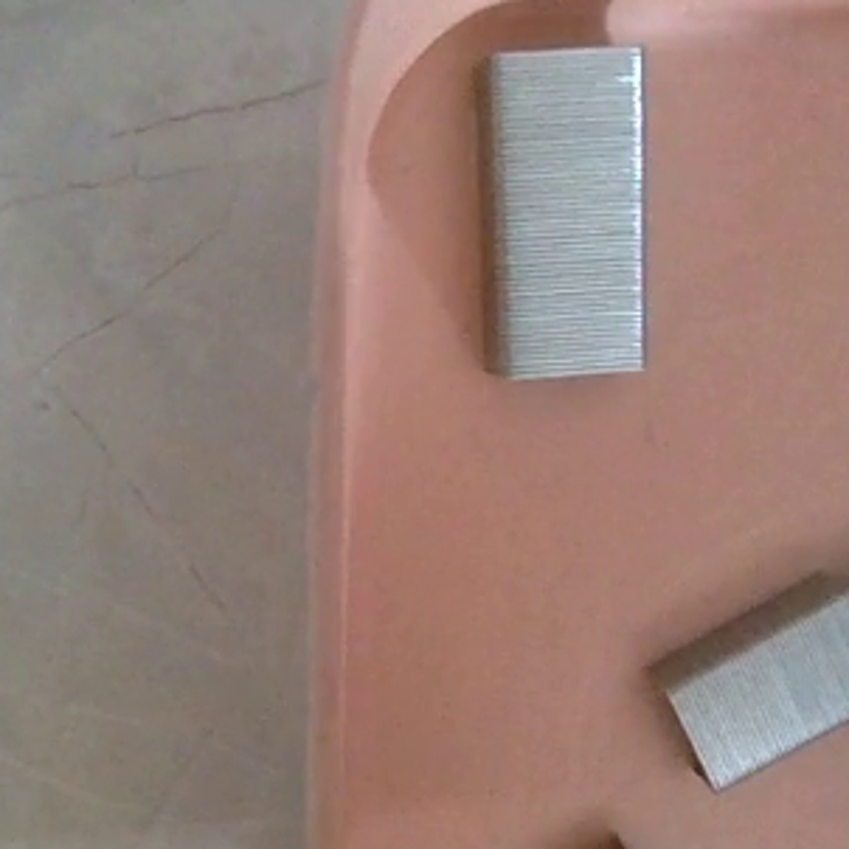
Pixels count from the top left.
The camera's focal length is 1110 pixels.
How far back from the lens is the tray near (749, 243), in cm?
Roughly 9.6 centimeters.
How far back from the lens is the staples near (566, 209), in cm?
Roughly 9.3 centimeters.
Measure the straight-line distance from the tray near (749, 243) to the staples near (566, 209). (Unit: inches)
Roughly 0.7 inches in a straight line.
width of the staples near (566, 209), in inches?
The staples near (566, 209): about 0.5 inches.
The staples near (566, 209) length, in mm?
I'd guess 26 millimeters.
